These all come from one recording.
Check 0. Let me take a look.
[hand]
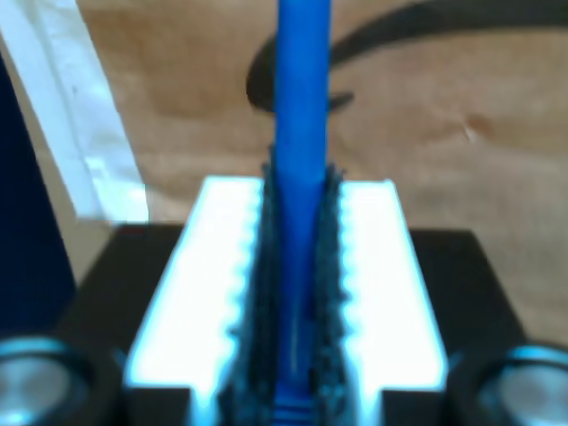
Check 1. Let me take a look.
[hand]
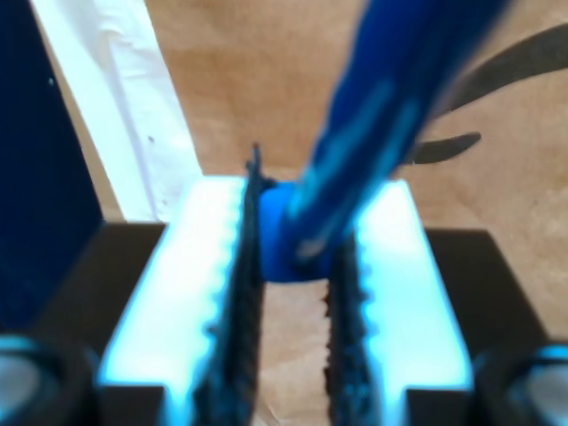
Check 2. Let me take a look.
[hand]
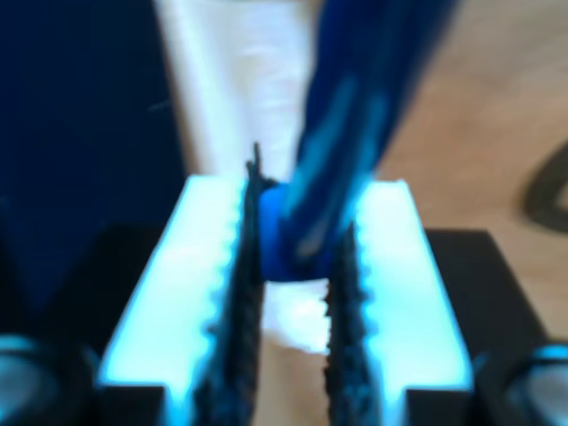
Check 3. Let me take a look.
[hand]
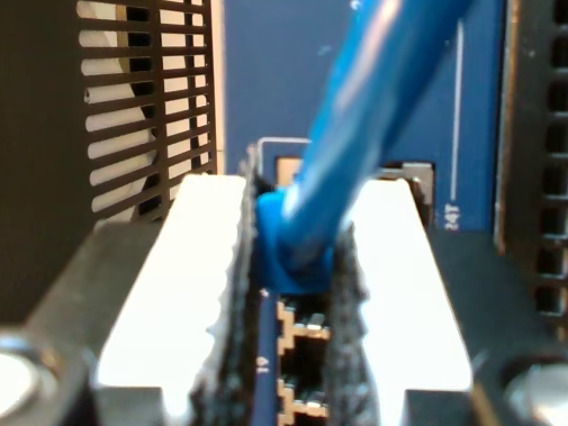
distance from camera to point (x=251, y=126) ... 4.4 inches.
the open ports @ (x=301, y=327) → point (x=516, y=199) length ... 1.6 inches.
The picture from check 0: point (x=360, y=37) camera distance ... 12.4 inches.
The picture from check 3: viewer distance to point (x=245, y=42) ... 4.3 inches.
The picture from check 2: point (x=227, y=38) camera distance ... 9.8 inches.
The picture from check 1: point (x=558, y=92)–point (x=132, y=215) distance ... 8.2 inches.
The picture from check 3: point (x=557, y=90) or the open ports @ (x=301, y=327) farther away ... The open ports @ (x=301, y=327).
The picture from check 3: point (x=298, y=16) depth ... 4.2 inches.
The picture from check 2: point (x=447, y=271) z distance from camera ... 3.3 inches.
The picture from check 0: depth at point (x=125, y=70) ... 13.7 inches.
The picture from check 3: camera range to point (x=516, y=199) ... 3.8 inches.
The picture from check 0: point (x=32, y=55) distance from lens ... 13.9 inches.
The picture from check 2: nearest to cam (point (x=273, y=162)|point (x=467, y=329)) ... Point (x=467, y=329).
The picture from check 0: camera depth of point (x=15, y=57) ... 14.0 inches.
